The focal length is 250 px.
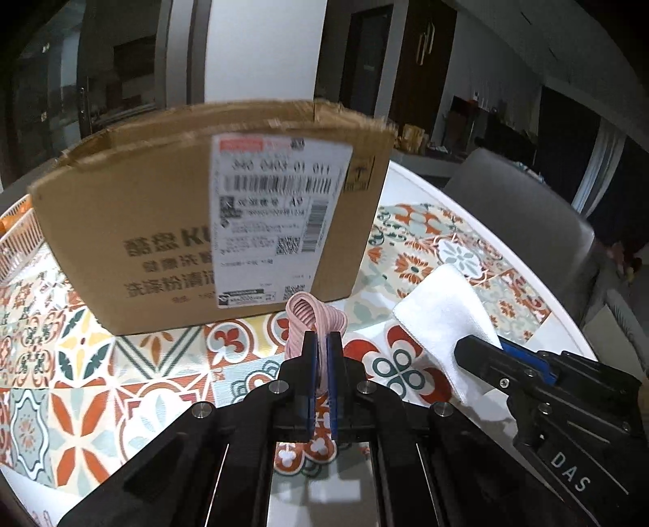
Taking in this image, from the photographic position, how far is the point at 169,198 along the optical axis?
0.10 m

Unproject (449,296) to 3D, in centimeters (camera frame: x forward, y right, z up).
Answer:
(12.4, 7.0, -1.1)

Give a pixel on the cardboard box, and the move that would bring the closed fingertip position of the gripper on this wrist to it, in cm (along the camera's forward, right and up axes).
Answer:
(142, 243), offset (-1.6, -10.2, 5.3)

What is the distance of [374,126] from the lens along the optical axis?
118 mm

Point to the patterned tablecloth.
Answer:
(81, 357)

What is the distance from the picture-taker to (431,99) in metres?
1.97

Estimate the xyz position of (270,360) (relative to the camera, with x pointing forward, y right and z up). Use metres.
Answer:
(0.175, -0.038, -0.063)

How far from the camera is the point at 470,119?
2145 mm

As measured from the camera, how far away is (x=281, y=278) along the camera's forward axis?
0.17 metres

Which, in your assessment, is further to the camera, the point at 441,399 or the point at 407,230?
the point at 407,230

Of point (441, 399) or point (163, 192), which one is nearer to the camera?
point (163, 192)

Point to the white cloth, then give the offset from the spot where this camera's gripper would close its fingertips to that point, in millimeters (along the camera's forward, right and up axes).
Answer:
(442,316), offset (-6, 67, 12)

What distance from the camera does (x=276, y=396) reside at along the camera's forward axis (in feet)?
0.25

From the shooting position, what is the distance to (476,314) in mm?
115

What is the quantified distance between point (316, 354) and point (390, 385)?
98 mm

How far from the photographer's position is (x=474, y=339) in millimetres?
109

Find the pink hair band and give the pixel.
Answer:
(314,320)

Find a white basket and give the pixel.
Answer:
(16,239)

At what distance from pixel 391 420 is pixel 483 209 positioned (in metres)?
0.52

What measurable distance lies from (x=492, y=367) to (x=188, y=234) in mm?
172

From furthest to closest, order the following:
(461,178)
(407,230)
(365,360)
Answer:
1. (461,178)
2. (407,230)
3. (365,360)

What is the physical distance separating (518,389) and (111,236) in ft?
0.70
